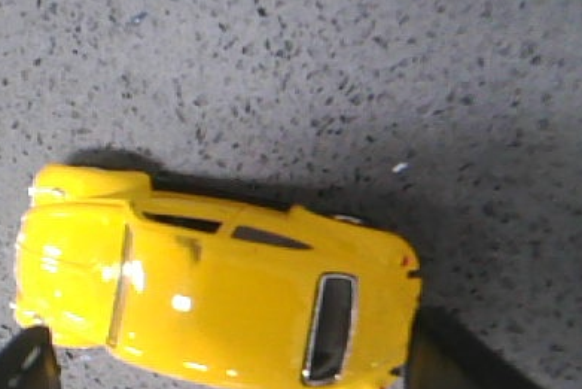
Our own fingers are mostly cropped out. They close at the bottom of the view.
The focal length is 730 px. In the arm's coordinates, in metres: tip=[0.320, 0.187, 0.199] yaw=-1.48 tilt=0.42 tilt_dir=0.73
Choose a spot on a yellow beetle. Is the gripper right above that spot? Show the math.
Yellow beetle: at (232, 294)
Spot straight below the gripper: (300, 309)
Offset right in the image ≈ -0.015 m
Offset up in the image ≈ 0.004 m
Image right, in the arm's axes = (cos(yaw), sin(yaw)) = (cos(-1.48), sin(-1.48)) = (0.091, -0.996)
Image up, in the arm's axes = (-sin(yaw), cos(yaw)) = (0.996, 0.091)
Move = offset right * image right + offset up * image up = -0.015 * (0.091, -0.996) + 0.004 * (0.996, 0.091) = (0.003, 0.015) m
New position = tip + move = (0.320, 0.187) + (0.003, 0.015) = (0.323, 0.202) m
Distance to move = sqrt(0.003^2 + 0.015^2) = 0.015 m
Lined up (within 0.02 m)? 0.015 < 0.02, so yes
